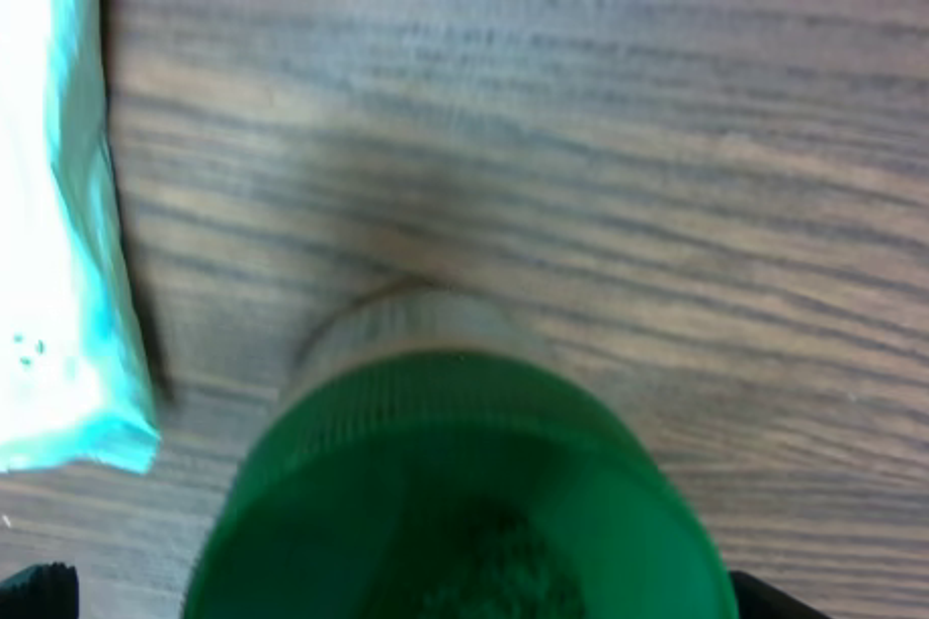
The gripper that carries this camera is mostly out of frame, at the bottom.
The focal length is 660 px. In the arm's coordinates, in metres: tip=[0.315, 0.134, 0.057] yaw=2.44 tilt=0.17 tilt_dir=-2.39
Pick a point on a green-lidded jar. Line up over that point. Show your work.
Green-lidded jar: at (460, 577)
Spot straight below the gripper: (391, 602)
Gap right in the image ≈ 0.007 m
Gap up in the image ≈ 0.019 m
Image right, in the arm's axes = (cos(yaw), sin(yaw)) = (cos(2.44), sin(2.44)) = (-0.764, 0.645)
Image up, in the arm's axes = (-sin(yaw), cos(yaw)) = (-0.645, -0.764)
Move = gap right × image right + gap up × image up = 0.007 × (-0.764, 0.645) + 0.019 × (-0.645, -0.764) = (-0.018, -0.010) m
Target = tip + move = (0.315, 0.134) + (-0.018, -0.010) = (0.297, 0.124) m
Distance to move = √((-0.018)² + (-0.010)²) = 0.021 m
Lined up to begin with (within 0.02 m)? 0.021 ≥ 0.02, so no
